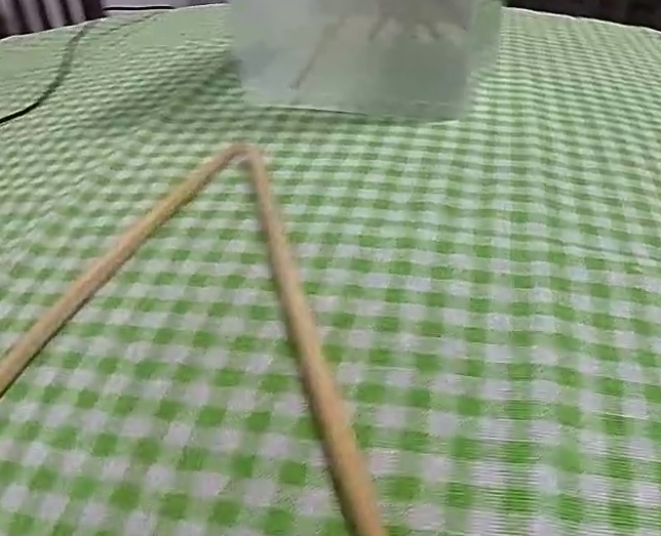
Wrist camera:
In this photo, of point (75,436) and point (498,184), the more distant one is point (498,184).
In this photo, of point (388,247) and point (648,456), the more distant one is point (388,247).
In this photo, of point (541,383) and point (318,127), the more distant one is point (318,127).
The 3D distance between point (388,247) and point (648,456) comes to 12 centimetres.
Point (623,271) sits 21 centimetres from the camera.
The segment joining point (541,383) and point (623,271) has a length of 7 centimetres.
Point (318,127) and point (498,184) sit about 10 centimetres from each other.
